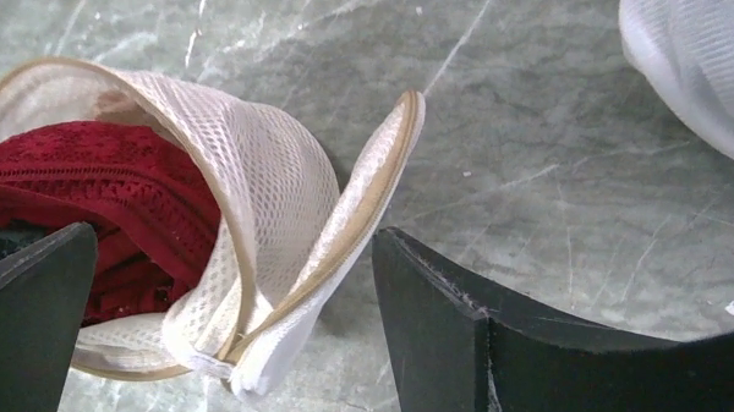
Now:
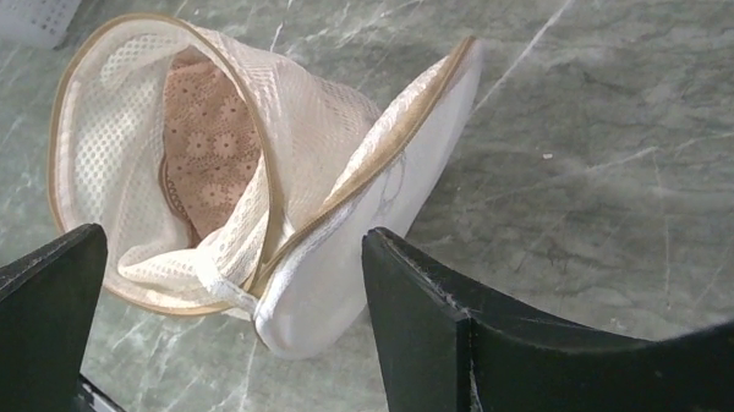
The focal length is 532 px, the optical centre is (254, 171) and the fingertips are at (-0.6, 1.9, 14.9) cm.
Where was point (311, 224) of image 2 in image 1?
[291, 304]
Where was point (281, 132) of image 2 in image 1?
[240, 194]
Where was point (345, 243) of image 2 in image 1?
[315, 317]
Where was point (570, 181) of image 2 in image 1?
[488, 197]
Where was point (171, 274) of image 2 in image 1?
[134, 342]
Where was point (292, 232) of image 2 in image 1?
[269, 308]
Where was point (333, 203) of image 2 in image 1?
[311, 285]
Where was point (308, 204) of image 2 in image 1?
[273, 268]
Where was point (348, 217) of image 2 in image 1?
[324, 298]
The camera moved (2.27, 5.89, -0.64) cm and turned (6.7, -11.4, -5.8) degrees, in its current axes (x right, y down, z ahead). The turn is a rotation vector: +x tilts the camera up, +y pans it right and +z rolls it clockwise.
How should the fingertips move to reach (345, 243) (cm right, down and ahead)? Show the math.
Same point in image 1: (315, 317)
Lens distortion: small
Without the rotation = (315, 317) rotated by (-6.7, 11.4, 5.8) degrees = (411, 406)
Parallax in y = 406 - 243 = 163 px
Pixels from centre = 406 - 171 = 235 px
Depth = (focal length * move down - pixels from centre * move ahead) / parallax = (532 * 5.89 - 235 * (-0.64)) / 163 = (3133.48 - (-150.4)) / 163 = 3283.88 / 163 = 20.1 cm
Right of the camera = (x - centre x) * depth / focal length = (345 - 254) * 20.1 / 532 = 3.4 cm
Down from the camera = (y - centre y) * depth / focal length = (243 - 171) * 20.1 / 532 = 2.7 cm
Offset = (right, down, depth) - fingertips = (3.4, 2.7, 20.1) - (-0.6, 1.9, 14.9) = (4.0, 0.8, 5.2) cm
Is that point where the fingertips would close? no
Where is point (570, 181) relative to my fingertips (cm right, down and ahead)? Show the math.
Same point in image 1: (488, 197)
Lens distortion: small
Without the rotation = (488, 197) rotated by (-6.7, 11.4, 5.8) degrees = (626, 300)
Parallax in y = 300 - 181 = 119 px
Pixels from centre = 300 - 171 = 129 px
Depth = (focal length * move down - pixels from centre * move ahead) / parallax = (532 * 5.89 - 129 * (-0.64)) / 119 = (3133.48 - (-82.56)) / 119 = 3216.04 / 119 = 27.0 cm
Right of the camera ≈ 16.2 cm
Down from the camera ≈ 0.5 cm
Offset = (right, down, depth) - fingertips = (16.2, 0.5, 27.0) - (-0.6, 1.9, 14.9) = (16.8, -1.4, 12.1) cm
Is that point where the fingertips would close? no
